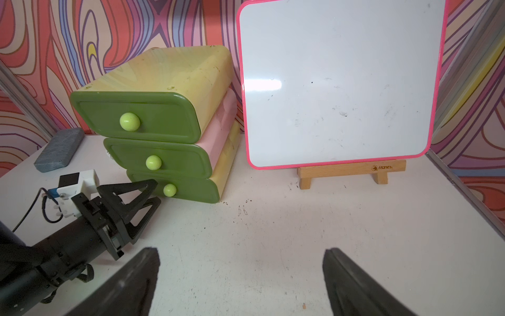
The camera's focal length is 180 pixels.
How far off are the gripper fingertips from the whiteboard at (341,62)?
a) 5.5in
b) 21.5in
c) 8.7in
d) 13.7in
d
